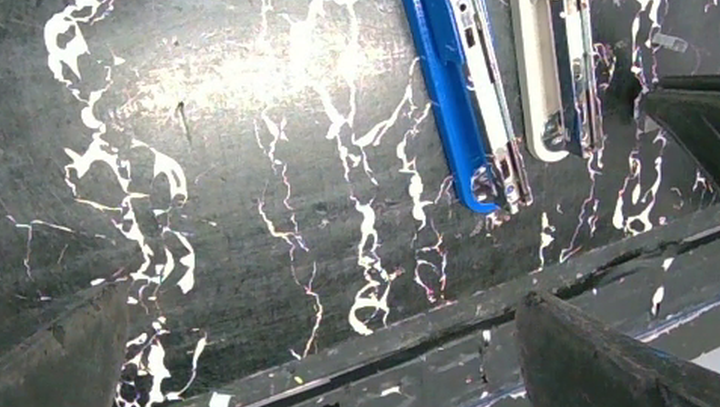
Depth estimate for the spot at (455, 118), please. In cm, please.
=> About 36.3 centimeters.
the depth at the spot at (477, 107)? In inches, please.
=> I'd estimate 13.5 inches.
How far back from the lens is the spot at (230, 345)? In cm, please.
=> Its depth is about 36.4 centimeters.
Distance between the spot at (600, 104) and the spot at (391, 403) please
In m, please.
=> 0.238 meters or so.
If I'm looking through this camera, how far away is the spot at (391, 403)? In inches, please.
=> It's roughly 17.4 inches from the lens.
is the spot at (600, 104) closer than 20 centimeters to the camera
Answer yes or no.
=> no
